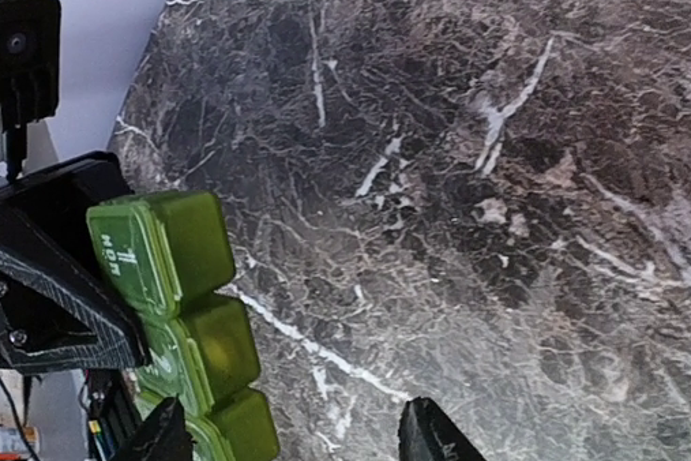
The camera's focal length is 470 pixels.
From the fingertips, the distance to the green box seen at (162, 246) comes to 0.050 m.
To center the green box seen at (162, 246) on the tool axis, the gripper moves 0.031 m to the left and 0.030 m up.
